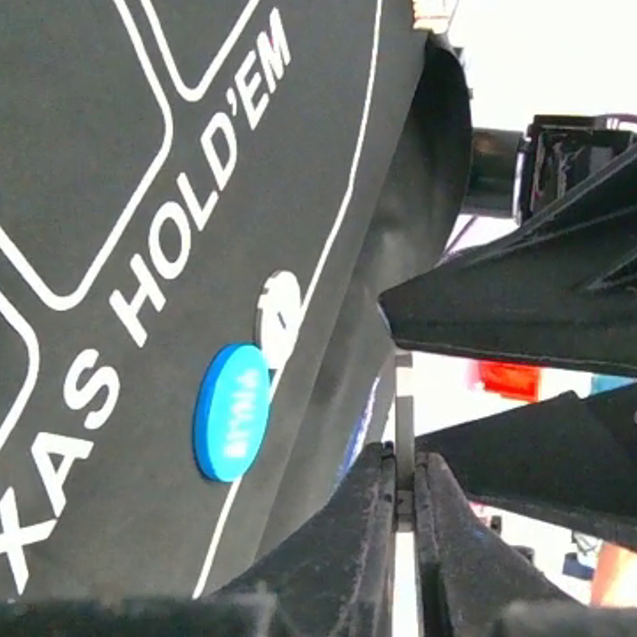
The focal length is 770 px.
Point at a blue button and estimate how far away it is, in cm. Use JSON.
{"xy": [233, 389], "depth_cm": 27.0}
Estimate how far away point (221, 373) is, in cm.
26.0
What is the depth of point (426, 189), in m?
0.515
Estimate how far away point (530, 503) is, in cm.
14.8
